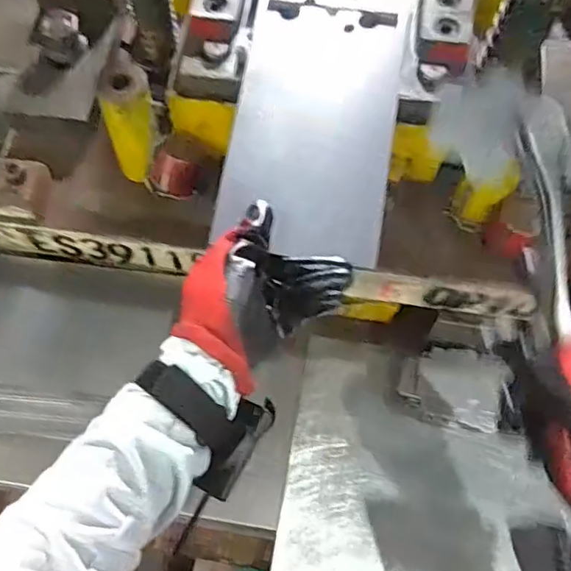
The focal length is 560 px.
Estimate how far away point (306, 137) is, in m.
0.426
